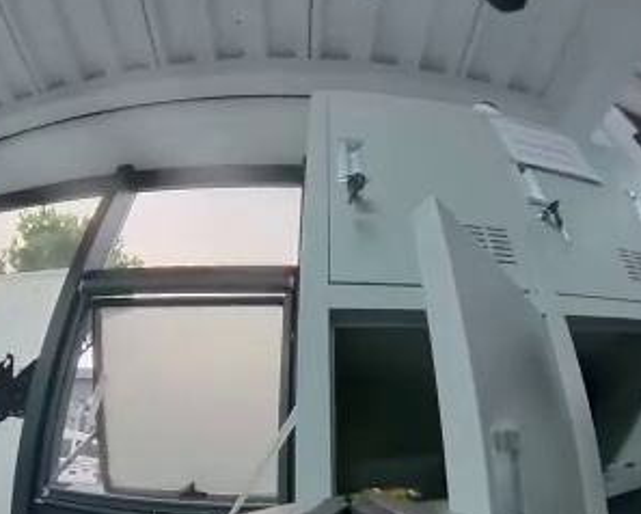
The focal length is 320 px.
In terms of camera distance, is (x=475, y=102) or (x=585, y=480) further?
(x=475, y=102)

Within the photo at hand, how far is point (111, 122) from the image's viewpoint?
4.767ft

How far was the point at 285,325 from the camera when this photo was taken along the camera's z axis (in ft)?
3.634

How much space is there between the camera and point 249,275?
47.62 inches

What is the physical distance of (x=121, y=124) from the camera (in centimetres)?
147.0

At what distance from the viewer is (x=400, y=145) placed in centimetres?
51.5

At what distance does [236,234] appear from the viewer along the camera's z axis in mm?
1462

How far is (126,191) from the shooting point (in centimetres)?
154.9

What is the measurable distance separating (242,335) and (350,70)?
127.4cm

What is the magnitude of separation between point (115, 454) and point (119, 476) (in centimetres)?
8.1

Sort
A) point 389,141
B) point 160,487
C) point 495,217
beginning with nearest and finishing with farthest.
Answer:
point 495,217 < point 389,141 < point 160,487

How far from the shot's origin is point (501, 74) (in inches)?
59.48

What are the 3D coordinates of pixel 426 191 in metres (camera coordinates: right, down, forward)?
(0.145, -0.096, 0.449)

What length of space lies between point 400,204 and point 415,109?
28.1cm

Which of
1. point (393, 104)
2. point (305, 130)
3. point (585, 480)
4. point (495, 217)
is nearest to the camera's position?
point (585, 480)

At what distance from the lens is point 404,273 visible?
0.358 m

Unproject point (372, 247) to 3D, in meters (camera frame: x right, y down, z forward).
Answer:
(0.060, -0.012, 0.380)

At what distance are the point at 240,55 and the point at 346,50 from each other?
1.604 ft

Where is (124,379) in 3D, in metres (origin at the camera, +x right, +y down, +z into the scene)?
(-0.759, 0.425, 1.083)

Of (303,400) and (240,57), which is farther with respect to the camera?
(240,57)

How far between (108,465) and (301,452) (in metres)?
1.158

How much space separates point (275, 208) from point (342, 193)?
3.799ft

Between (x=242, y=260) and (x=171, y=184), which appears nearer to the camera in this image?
(x=242, y=260)
